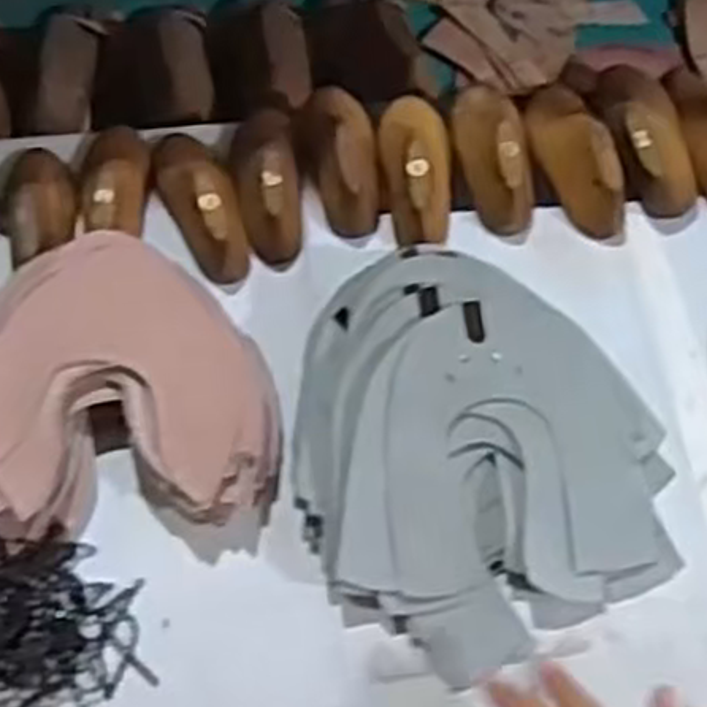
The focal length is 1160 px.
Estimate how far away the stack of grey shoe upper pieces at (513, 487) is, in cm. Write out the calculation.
Edge pixels: (463, 253), (463, 691)
Real size ≈ 26.0 cm
Size in pixels = 691 - 253 = 438 px
Distance from the camera = focal length · real size / size in pixels = 1160 · 26.0 / 438 = 68.9 cm
